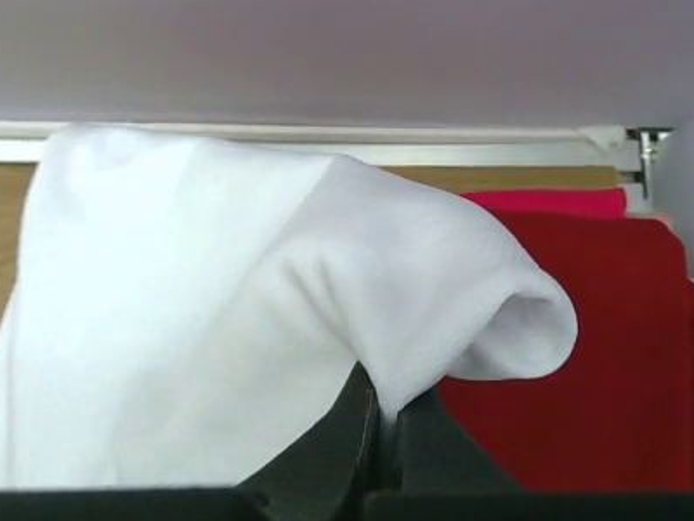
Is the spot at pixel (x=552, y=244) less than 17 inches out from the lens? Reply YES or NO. YES
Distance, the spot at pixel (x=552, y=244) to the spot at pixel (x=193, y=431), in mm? Looks like 165 millimetres.
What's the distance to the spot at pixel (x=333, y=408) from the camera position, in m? 0.113 metres from the camera.
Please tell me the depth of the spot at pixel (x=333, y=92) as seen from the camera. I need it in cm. Approximately 39.2 centimetres.
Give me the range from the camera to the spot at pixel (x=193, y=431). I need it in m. It's roughly 0.186 metres from the lens.
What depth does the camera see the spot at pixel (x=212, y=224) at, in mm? About 229 millimetres from the camera.
